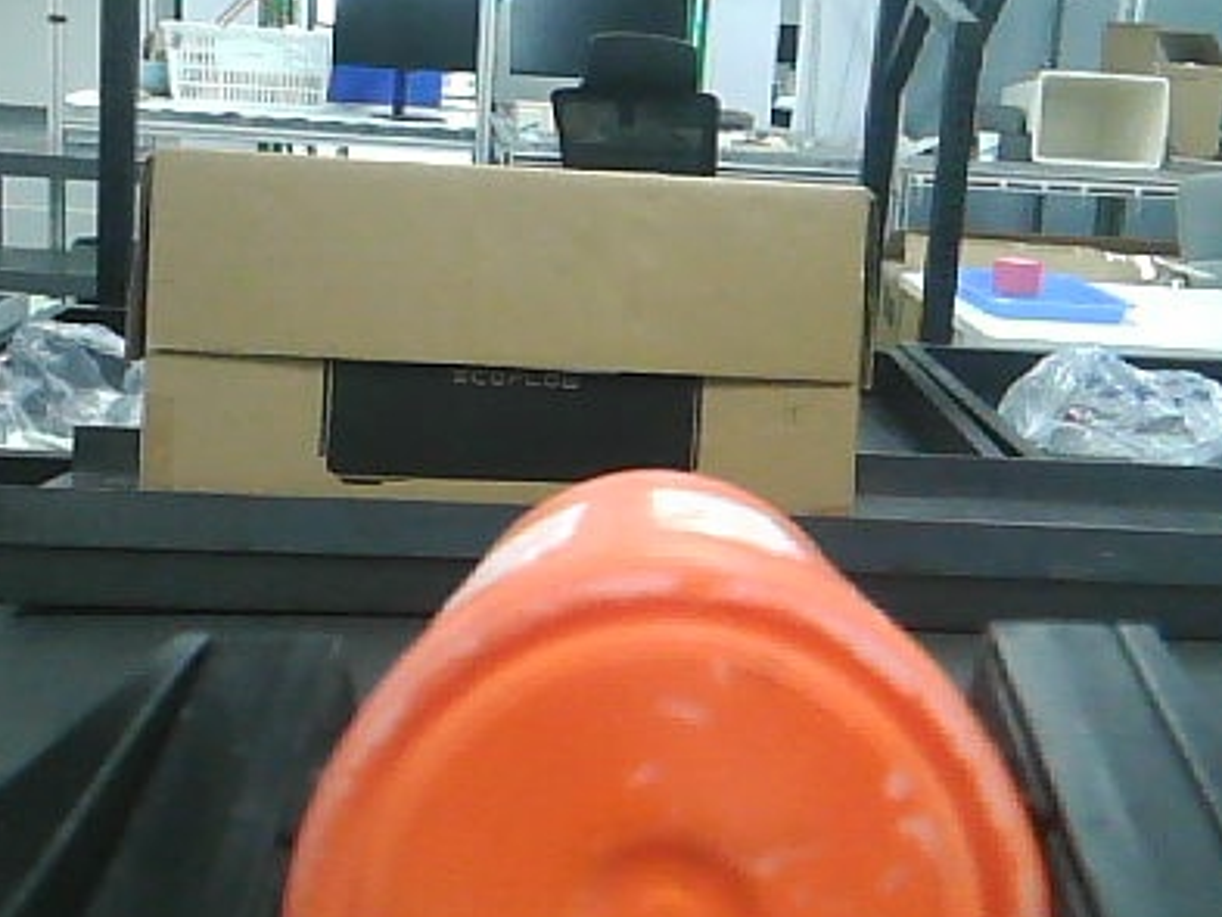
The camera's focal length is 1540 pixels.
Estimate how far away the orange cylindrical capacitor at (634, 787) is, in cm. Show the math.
Real size ≈ 3.8 cm
Endpoints: (315, 787), (1015, 787)
Size in pixels = 1015 - 315 = 700 px
Depth = focal length × real size / size in pixels = 1540 × 3.8 / 700 = 8.4 cm
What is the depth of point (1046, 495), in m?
1.257
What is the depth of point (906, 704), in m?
0.084
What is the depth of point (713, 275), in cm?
98.9
